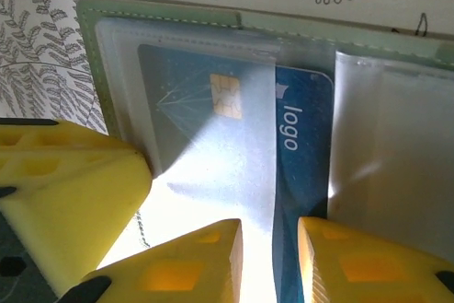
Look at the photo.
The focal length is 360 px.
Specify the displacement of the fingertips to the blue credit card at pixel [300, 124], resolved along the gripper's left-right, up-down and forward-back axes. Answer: That's 6 mm right, 32 mm up and 2 mm forward.
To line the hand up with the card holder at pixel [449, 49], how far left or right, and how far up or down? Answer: Roughly 30 mm right and 53 mm up.
